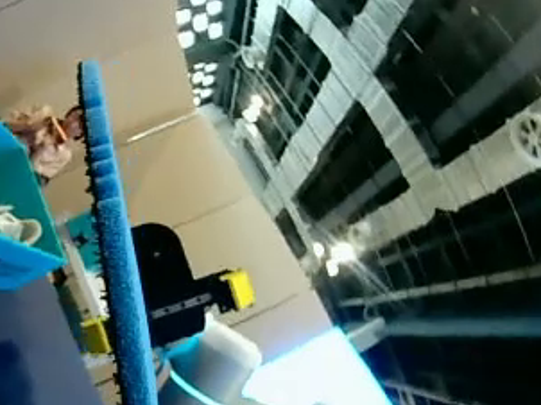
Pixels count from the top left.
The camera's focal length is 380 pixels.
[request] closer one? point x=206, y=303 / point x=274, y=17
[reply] point x=206, y=303
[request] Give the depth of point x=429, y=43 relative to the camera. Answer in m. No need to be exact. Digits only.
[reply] 4.4
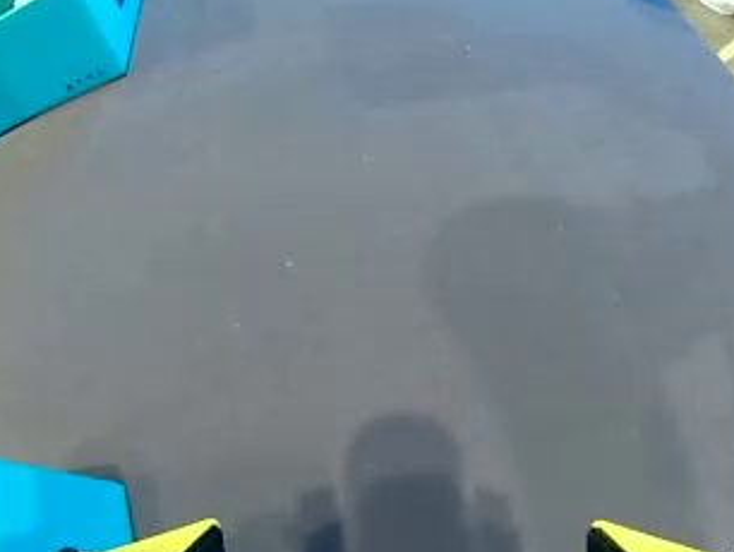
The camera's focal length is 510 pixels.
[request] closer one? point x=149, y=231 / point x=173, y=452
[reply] point x=173, y=452
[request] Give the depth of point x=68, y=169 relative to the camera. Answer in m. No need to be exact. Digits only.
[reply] 0.4
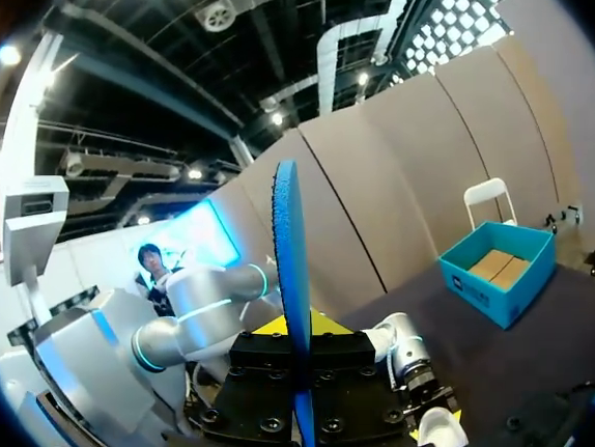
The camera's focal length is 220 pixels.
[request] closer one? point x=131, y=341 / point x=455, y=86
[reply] point x=131, y=341
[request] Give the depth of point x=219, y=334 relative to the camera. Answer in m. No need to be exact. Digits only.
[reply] 0.3
